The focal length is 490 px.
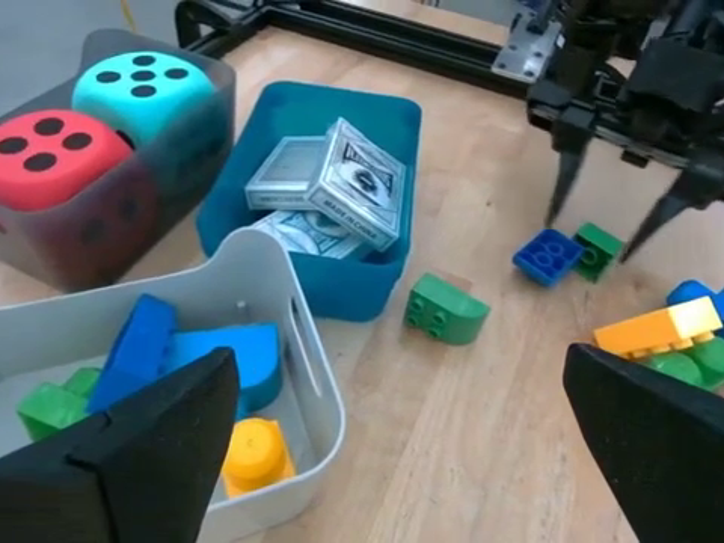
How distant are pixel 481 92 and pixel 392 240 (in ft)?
0.98

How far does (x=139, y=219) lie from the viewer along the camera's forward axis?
0.33 meters

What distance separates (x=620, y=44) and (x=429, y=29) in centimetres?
21.5

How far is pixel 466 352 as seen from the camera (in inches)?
12.65

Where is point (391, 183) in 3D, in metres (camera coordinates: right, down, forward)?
(0.021, -0.065, 0.361)

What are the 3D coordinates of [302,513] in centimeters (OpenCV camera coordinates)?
(-3.1, 12.5, 25.0)

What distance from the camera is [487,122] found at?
1.645 ft

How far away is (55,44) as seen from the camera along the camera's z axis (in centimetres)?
219.4

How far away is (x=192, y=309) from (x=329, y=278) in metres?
0.08

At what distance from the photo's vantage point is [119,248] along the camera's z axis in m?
0.32

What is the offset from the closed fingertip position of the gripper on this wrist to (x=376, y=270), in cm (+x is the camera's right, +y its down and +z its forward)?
(0.0, -2.1, 17.0)

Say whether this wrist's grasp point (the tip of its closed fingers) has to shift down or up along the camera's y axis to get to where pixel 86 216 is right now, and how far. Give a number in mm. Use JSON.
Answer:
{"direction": "up", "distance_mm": 52}

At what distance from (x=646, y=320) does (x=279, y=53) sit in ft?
1.53

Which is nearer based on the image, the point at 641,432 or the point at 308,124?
the point at 641,432

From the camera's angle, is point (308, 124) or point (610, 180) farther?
point (610, 180)

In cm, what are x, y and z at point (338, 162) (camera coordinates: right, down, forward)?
(-1.6, -7.4, 33.2)

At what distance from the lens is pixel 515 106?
1.732 ft

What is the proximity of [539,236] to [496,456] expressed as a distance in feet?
0.56

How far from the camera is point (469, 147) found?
47.1 centimetres

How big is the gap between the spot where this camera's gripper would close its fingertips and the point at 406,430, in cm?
18.9

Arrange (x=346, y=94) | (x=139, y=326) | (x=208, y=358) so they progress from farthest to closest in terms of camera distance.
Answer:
(x=346, y=94)
(x=139, y=326)
(x=208, y=358)

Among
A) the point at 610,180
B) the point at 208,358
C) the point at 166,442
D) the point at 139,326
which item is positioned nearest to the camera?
the point at 166,442

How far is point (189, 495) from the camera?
8.1cm

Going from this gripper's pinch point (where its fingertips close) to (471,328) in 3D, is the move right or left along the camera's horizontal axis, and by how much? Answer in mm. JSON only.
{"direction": "right", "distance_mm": 61}

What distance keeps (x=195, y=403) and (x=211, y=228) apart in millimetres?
232

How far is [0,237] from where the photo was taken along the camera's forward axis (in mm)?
294

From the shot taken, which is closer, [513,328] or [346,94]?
[513,328]
